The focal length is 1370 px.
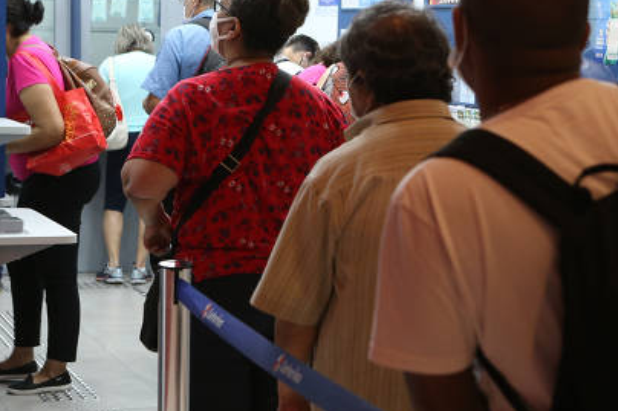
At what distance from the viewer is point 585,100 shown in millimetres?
1565

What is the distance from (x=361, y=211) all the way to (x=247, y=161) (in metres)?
0.90

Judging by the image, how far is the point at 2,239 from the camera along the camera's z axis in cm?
478

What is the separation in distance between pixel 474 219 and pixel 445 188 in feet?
0.15

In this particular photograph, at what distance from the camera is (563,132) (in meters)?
1.54

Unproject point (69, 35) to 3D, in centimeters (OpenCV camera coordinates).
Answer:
(-176, -125, 1019)

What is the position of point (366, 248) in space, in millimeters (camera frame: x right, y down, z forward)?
(101, 76, 2424)

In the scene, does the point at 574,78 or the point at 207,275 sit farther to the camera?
the point at 207,275

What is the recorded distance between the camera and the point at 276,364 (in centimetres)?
246

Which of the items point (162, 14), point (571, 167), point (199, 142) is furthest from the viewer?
point (162, 14)

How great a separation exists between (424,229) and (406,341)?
130mm

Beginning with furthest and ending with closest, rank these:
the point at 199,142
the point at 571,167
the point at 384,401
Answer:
the point at 199,142 > the point at 384,401 > the point at 571,167

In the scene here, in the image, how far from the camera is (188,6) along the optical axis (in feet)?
23.4

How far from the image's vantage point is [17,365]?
6.24m

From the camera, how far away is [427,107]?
251cm

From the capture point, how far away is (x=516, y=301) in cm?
152

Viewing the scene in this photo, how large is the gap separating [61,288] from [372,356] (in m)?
4.51

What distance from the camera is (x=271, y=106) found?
3.30 m

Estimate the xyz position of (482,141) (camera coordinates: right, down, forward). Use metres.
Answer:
(0.19, -0.07, 1.52)

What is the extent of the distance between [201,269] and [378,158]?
98 centimetres

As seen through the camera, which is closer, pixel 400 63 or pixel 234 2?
pixel 400 63

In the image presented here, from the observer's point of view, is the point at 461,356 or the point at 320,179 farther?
the point at 320,179

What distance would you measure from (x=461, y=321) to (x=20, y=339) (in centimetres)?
492
